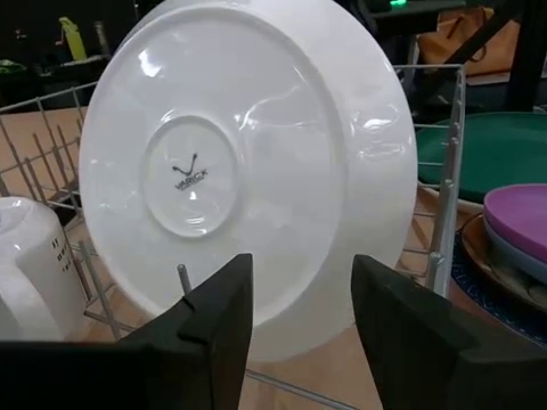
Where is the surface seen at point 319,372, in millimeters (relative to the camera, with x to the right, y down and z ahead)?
(33, 122, 266)

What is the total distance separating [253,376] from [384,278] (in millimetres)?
209

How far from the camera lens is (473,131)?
605 mm

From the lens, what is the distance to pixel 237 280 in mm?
84

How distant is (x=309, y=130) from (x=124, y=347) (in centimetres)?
13.4

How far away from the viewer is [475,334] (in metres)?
0.06

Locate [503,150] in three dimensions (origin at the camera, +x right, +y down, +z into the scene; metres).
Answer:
(0.332, -0.078, 0.545)

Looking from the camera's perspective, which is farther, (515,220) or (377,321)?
(515,220)

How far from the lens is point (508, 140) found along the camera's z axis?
56.9cm

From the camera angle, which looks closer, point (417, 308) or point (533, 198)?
point (417, 308)

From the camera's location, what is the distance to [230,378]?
0.07 m

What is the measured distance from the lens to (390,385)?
0.258 ft

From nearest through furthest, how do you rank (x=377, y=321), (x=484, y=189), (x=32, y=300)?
1. (x=377, y=321)
2. (x=32, y=300)
3. (x=484, y=189)

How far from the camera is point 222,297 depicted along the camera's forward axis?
0.07 metres

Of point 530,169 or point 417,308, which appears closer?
point 417,308

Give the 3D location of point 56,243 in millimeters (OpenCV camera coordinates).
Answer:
(-146, 26, 240)

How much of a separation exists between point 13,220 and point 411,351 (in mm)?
249

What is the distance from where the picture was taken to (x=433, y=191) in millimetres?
466

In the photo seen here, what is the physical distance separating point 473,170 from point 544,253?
0.909 feet

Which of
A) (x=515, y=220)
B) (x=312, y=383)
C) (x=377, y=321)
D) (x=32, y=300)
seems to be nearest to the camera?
(x=377, y=321)

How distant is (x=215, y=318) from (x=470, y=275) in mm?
291

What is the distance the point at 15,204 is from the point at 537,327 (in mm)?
364

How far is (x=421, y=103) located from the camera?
74.5 cm
